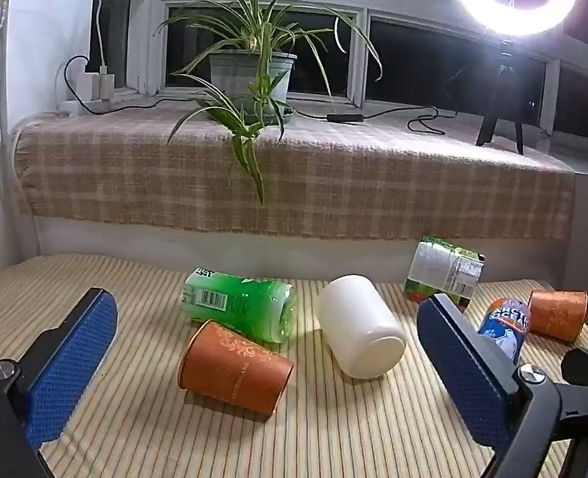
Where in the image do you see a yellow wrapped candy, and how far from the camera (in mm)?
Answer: Not in frame.
Check whether the camera can see a striped table.
Answer: Yes.
